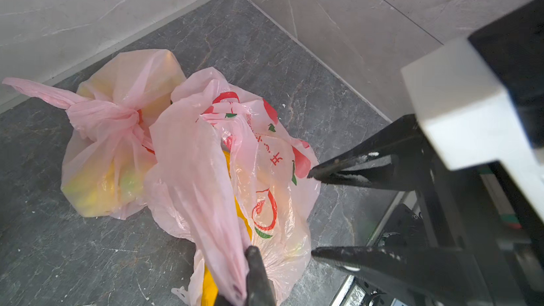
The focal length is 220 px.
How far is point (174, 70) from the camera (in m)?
0.400
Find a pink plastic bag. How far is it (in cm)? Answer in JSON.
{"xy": [118, 101], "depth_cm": 33.6}
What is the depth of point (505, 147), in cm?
6.8
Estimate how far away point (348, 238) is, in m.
0.458
